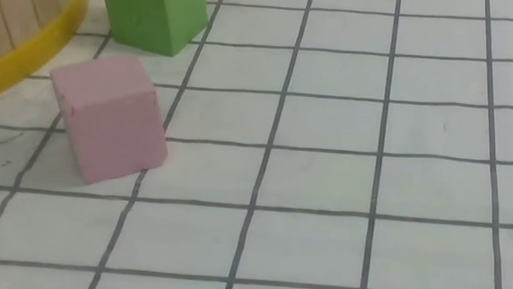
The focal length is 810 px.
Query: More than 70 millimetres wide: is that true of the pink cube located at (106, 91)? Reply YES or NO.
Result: NO.
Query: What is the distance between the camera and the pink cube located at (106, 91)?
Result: 320 millimetres.
